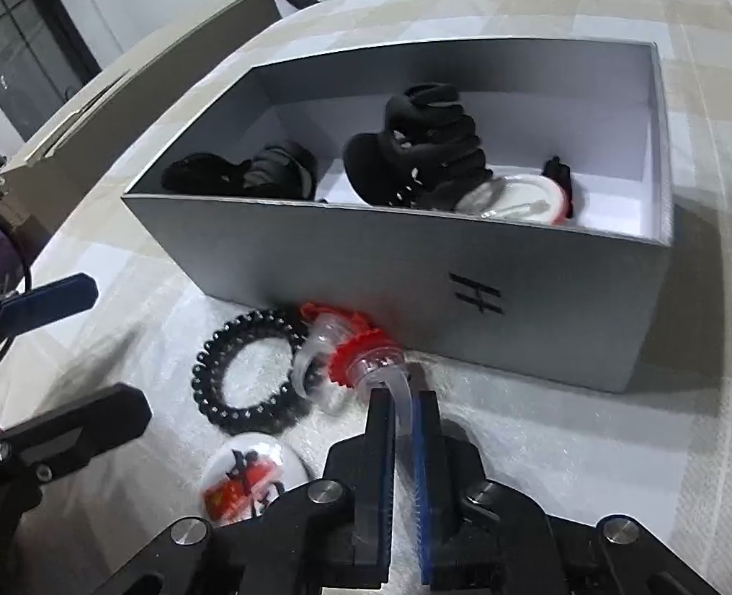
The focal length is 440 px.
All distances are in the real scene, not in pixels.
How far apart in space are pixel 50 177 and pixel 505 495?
0.555m

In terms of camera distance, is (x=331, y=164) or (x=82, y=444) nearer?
(x=82, y=444)

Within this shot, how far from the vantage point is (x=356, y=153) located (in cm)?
16.5

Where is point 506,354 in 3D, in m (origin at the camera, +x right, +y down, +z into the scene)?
(0.040, 0.016, 0.121)

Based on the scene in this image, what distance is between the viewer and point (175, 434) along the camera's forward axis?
0.523ft

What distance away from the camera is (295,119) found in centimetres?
21.7

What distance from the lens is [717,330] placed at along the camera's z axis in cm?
11.0

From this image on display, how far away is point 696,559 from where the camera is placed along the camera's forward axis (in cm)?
7.7

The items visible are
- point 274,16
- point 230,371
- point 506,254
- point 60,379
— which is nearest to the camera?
point 506,254

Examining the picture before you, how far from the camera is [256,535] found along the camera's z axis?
70 millimetres

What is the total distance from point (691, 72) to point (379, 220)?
244mm

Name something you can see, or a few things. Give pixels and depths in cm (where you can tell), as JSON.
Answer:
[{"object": "grey open box", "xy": [536, 307], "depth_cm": 9.7}, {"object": "clear-and-red hair clip", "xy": [352, 354]}, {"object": "black spiral hair tie", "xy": [248, 372]}]

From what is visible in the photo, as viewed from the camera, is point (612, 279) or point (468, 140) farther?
point (468, 140)

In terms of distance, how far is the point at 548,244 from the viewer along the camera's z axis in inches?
3.13

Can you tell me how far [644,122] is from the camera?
13.0 centimetres

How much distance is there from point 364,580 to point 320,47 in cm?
42.4

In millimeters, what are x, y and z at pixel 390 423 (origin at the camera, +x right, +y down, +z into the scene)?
(5, 30, 103)

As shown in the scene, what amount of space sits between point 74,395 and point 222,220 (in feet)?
0.490
